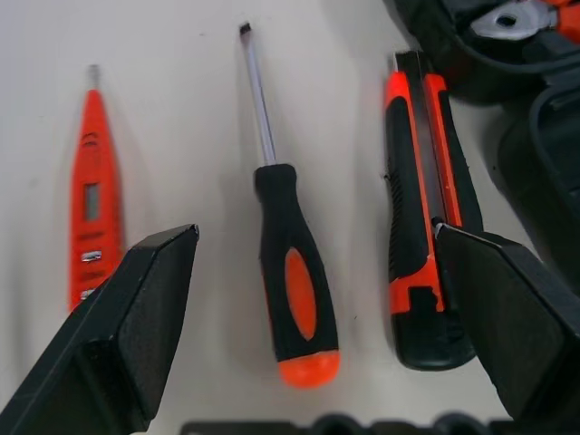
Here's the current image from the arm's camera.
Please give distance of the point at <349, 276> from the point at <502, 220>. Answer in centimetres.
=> 6.7
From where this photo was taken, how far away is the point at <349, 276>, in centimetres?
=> 12.8
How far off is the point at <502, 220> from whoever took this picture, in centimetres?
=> 14.1
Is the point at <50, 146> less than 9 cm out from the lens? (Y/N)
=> N.
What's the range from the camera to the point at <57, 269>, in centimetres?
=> 12.3
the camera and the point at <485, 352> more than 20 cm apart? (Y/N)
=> N.
